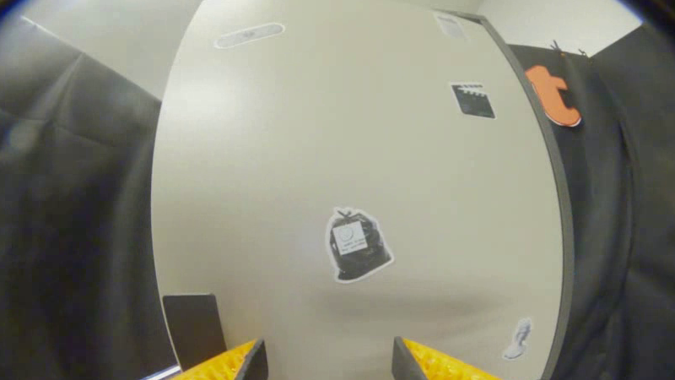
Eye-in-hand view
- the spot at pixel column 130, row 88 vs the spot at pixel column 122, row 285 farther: spot at pixel column 130, row 88
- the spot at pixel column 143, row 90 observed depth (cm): 77.9
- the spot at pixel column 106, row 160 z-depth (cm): 59.9
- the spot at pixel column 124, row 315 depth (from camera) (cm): 51.1
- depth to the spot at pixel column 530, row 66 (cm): 62.8
